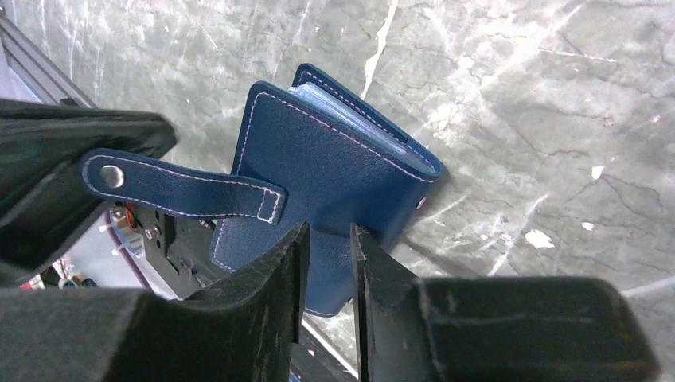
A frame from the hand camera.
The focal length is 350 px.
I want the one farther from the camera, pixel (554, 329) or pixel (622, 78). -> Pixel (622, 78) is the more distant one.
How much larger is the depth of pixel (198, 83) than that of pixel (504, 52)? -> Just about 106 millimetres.
Does the gap between the lens and pixel (109, 85) exceed 700 millimetres? Reply YES or NO. -> NO
